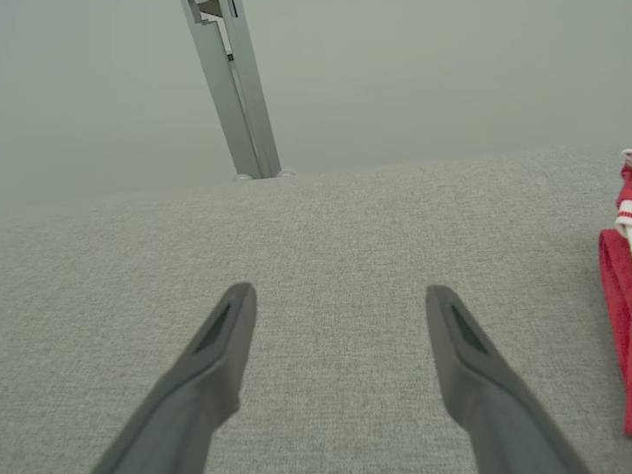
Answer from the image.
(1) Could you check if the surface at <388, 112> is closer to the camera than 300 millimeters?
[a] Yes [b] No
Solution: b
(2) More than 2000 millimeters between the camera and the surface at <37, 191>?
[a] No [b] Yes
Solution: a
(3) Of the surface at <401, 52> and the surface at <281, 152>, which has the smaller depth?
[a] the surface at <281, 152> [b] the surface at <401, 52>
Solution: b
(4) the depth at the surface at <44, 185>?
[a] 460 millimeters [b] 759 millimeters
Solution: b
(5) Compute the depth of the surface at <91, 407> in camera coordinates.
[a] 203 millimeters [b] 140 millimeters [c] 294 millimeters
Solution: a
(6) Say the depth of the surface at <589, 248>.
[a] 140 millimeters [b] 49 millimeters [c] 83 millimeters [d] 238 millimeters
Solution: d
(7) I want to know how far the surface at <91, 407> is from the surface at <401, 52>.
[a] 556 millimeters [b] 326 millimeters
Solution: a
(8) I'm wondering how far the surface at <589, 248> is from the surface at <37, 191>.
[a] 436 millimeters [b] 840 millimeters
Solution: b
